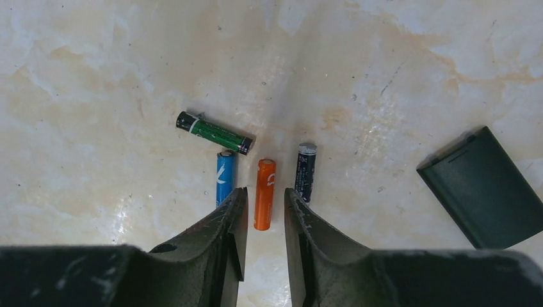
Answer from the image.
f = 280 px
larger camera distance pixel (84, 198) or pixel (229, 124): pixel (84, 198)
pixel (244, 162) camera depth: 16.3 centimeters
depth of pixel (276, 185): 16.5 centimeters
estimated 3D distance, pixel (229, 124) to pixel (449, 213): 13.4 centimeters
distance camera to pixel (449, 213): 15.5 centimeters
depth reading for pixel (139, 54): 15.1 centimeters
